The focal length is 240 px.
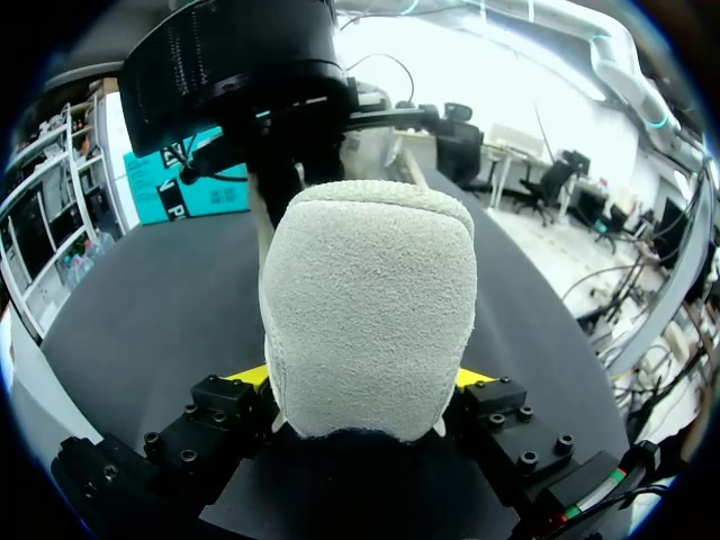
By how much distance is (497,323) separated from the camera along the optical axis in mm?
169

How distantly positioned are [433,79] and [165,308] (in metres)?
3.395

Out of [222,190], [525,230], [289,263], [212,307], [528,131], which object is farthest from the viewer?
[528,131]

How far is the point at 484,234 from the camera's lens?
29.2 centimetres

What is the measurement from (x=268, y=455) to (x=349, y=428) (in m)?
0.061

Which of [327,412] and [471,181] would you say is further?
[471,181]

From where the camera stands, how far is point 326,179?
120 mm

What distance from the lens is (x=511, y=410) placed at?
6.1 cm

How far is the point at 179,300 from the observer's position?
6.91 inches

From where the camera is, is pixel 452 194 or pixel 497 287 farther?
pixel 452 194

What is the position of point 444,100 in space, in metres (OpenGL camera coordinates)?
(1.074, 2.283, -2.317)

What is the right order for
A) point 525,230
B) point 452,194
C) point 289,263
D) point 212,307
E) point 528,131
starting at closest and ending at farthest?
point 289,263 → point 212,307 → point 452,194 → point 525,230 → point 528,131

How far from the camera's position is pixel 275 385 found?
68 millimetres

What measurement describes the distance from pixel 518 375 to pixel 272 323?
160 millimetres

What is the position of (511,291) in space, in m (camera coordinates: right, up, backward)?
(0.146, -0.015, -0.200)

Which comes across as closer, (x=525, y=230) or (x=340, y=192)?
(x=340, y=192)

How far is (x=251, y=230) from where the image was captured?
0.282 meters

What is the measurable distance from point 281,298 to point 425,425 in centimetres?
5.9

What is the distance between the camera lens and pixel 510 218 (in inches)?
94.40

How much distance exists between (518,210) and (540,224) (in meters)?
0.375

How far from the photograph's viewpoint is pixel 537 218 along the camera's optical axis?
255.2cm

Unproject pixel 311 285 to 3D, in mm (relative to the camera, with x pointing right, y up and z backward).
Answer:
(-13, -2, -60)
